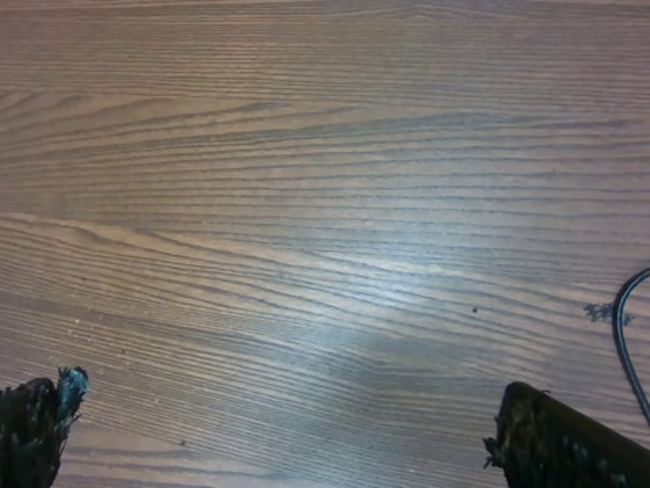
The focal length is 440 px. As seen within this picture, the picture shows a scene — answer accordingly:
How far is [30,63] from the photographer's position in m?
0.406

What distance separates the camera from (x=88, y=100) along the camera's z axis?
389mm

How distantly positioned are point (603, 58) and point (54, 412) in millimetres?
394

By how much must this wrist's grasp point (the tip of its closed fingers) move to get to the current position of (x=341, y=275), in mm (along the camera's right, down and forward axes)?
(20, -11, 237)

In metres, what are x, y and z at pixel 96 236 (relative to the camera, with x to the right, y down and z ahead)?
(-0.198, -0.006, 0.365)

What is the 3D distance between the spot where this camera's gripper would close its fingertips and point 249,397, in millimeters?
250

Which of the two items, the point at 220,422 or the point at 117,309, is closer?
the point at 220,422

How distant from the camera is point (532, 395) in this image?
0.089 metres

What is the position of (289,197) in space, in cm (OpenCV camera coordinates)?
(-2.9, -3.7, 34.7)

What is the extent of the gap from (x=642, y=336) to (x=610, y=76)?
18.2cm

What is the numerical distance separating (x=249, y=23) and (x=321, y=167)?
150mm

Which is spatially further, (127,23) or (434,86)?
(127,23)

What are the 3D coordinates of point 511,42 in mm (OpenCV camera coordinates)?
(141, -153, 344)

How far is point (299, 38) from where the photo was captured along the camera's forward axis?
0.369m

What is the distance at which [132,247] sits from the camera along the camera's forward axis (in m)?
0.358

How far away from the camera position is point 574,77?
0.333 metres

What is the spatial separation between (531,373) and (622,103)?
20.0cm

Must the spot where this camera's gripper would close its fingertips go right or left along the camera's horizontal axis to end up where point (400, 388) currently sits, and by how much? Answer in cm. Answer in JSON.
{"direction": "right", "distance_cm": 6.0}

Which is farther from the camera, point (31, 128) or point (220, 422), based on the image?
point (31, 128)

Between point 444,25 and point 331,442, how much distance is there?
32.9 centimetres

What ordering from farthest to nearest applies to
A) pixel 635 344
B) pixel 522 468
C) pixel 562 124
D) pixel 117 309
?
1. pixel 117 309
2. pixel 562 124
3. pixel 635 344
4. pixel 522 468

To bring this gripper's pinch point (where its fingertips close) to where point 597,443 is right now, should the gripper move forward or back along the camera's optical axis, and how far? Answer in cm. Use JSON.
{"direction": "back", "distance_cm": 2.3}

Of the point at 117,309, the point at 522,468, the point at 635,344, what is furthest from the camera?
the point at 117,309

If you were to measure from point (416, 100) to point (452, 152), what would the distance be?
0.165 ft

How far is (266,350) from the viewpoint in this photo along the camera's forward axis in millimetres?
330

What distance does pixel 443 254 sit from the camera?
1.066 ft

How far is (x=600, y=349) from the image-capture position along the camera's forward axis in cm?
30.2
